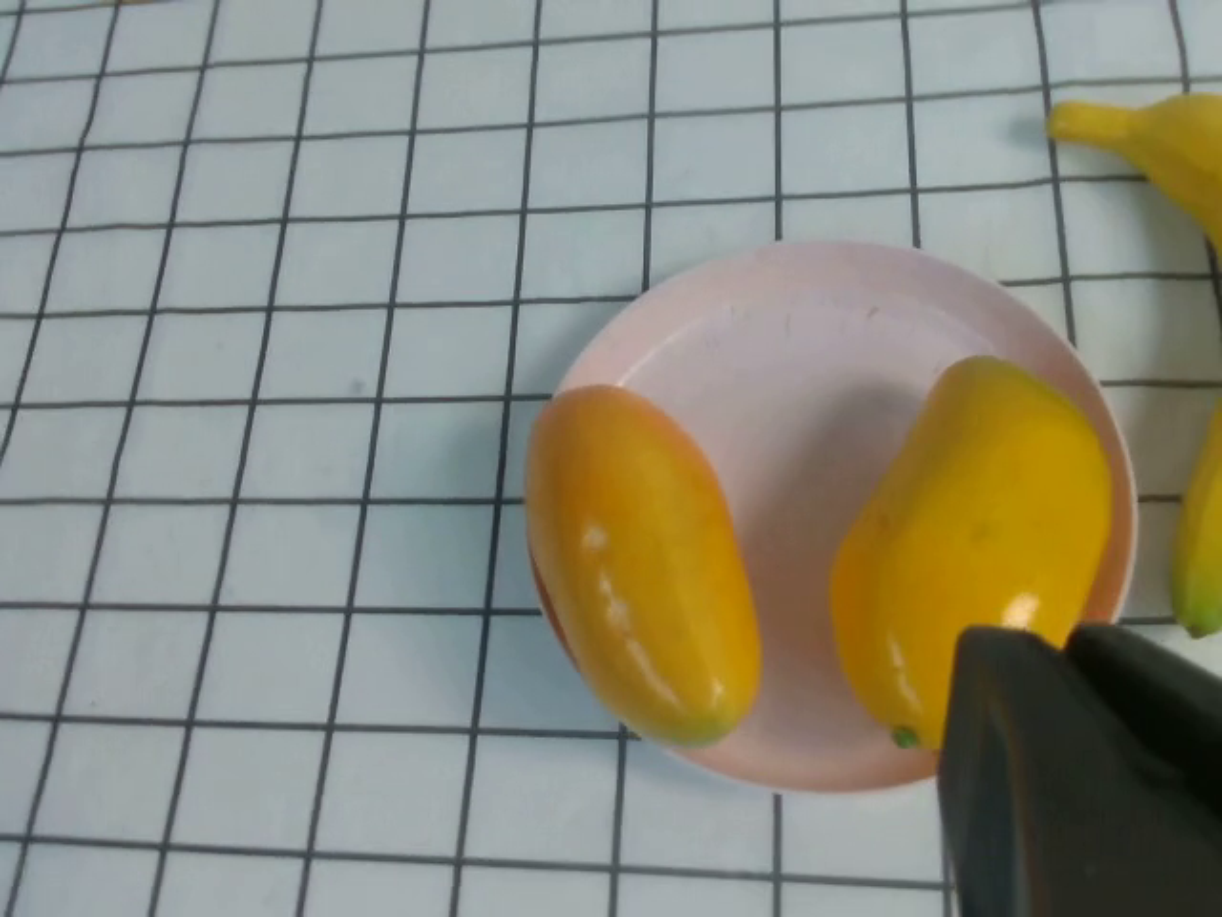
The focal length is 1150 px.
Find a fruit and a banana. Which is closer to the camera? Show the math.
Fruit: pixel (982, 526), depth ~ 30.5 cm
Banana: pixel (1169, 138), depth ~ 38.2 cm
Compare the depths: 30.5 < 38.2
Closer: fruit
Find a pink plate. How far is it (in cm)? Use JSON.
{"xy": [795, 358], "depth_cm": 39.9}
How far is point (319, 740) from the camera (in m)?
0.376
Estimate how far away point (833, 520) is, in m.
0.376
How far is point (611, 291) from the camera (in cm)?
42.5
